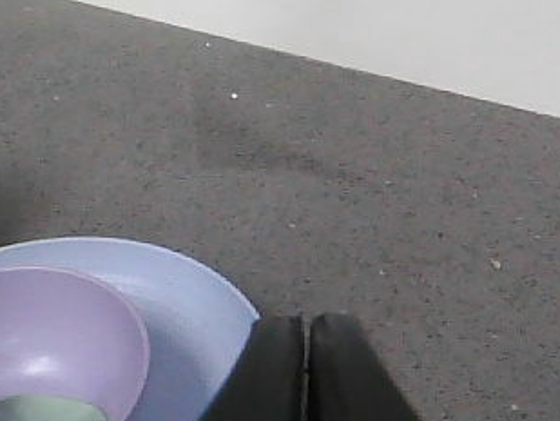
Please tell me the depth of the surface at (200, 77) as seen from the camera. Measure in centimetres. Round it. 71 centimetres.
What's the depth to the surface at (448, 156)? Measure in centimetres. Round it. 62 centimetres.
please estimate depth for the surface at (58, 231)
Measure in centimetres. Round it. 56 centimetres.
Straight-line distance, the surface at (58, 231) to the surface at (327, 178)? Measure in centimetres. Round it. 17 centimetres.
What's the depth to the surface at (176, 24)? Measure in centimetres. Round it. 78 centimetres.
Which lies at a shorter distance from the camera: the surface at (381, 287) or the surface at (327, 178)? The surface at (381, 287).
